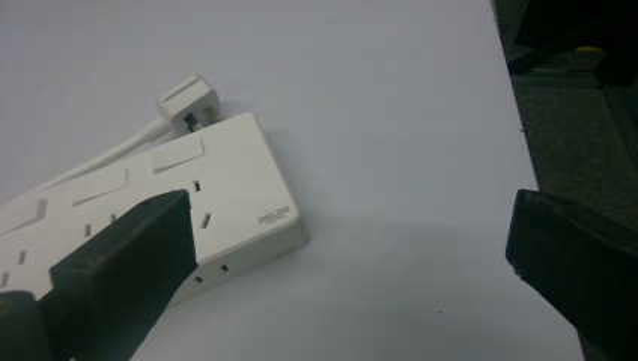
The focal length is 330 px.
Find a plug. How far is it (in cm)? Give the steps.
Location: (187, 104)
Opposite edges: (168, 121), (214, 92)
Size in the image = √((214 - 168)² + (121 - 92)²) = 54 px
Physical size ≈ 3.5 cm
Distance = focal length · physical size / size in the image = 330 · 3.5 / 54 = 21.4 cm
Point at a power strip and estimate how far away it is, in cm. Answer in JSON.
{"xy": [215, 163], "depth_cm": 17.9}
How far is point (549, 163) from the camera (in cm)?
94.0
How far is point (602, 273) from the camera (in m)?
0.065
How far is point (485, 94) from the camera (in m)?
0.222
